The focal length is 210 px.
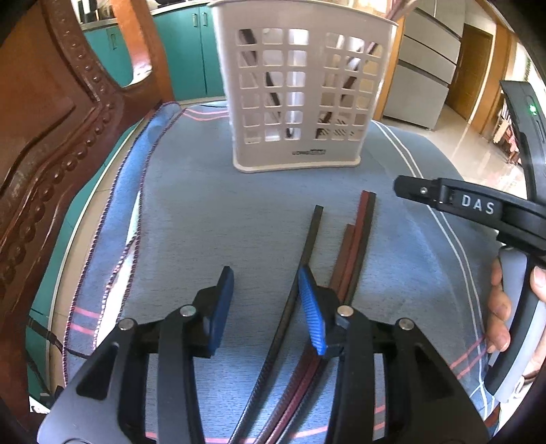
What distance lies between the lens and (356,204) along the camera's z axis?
0.160m

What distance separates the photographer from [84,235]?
742 mm

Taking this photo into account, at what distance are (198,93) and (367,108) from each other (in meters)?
1.419

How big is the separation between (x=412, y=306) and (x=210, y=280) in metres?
0.140

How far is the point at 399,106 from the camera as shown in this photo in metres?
1.139

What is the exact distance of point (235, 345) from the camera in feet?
0.345

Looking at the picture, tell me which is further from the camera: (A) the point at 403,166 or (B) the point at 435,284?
(A) the point at 403,166

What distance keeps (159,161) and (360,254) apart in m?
0.200

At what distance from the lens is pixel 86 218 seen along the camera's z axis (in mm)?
790

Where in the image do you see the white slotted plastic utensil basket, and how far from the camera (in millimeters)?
[300,92], 145 millimeters

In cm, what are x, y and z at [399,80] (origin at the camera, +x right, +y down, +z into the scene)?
(92.6, -95.6, 97.0)

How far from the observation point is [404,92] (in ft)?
3.412

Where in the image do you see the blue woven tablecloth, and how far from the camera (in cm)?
[211, 222], 14.9 cm

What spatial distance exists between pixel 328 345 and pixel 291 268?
0.213 ft

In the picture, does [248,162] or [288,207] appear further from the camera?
[248,162]

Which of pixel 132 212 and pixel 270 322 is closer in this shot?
pixel 270 322

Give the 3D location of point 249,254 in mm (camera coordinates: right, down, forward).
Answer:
(-10, 22, 134)

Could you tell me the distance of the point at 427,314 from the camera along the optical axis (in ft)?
0.353

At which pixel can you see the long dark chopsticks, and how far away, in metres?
[309, 246], 0.138 metres

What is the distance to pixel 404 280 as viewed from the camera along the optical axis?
0.118 meters
